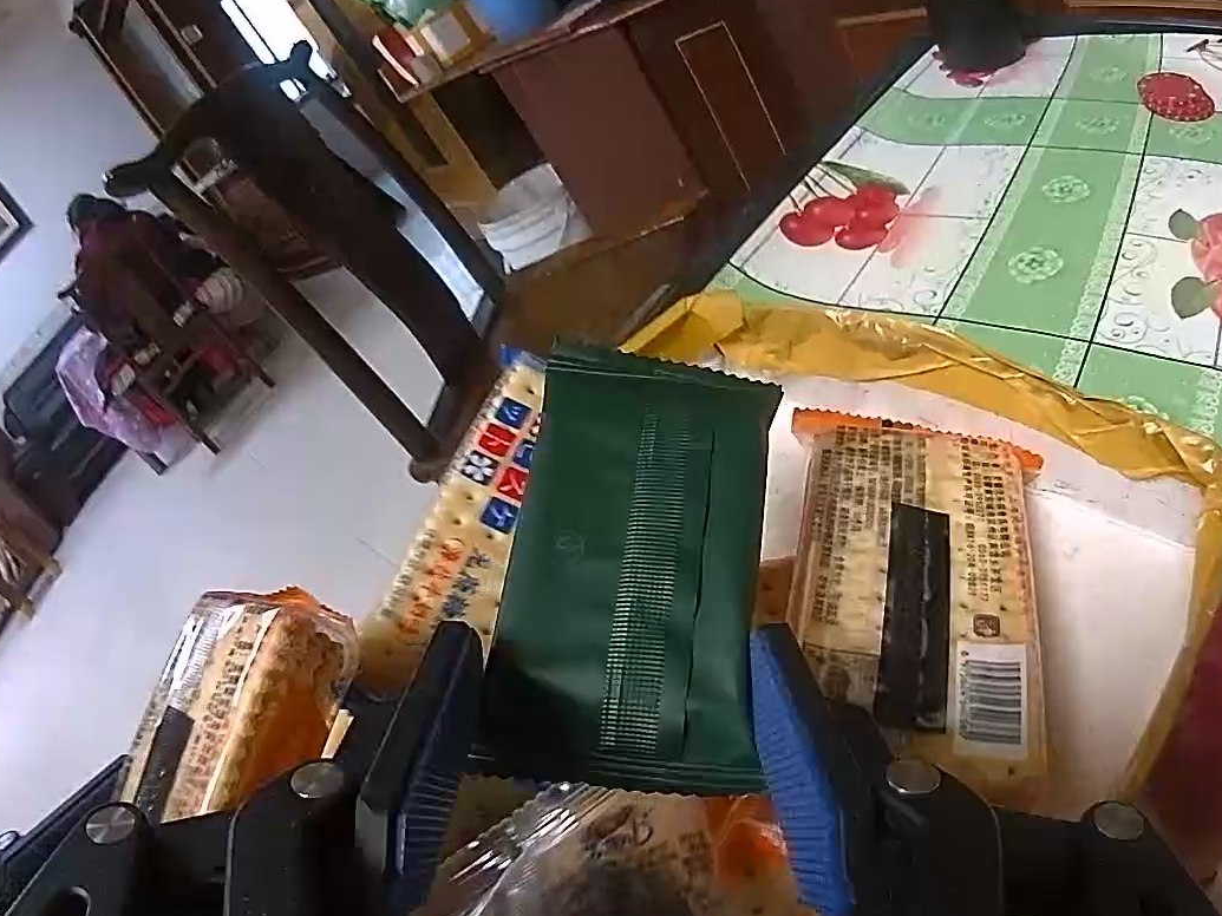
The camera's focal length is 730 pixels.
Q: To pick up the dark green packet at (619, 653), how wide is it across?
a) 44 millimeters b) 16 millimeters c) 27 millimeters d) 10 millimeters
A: a
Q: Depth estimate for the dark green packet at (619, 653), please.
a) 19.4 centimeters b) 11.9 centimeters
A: b
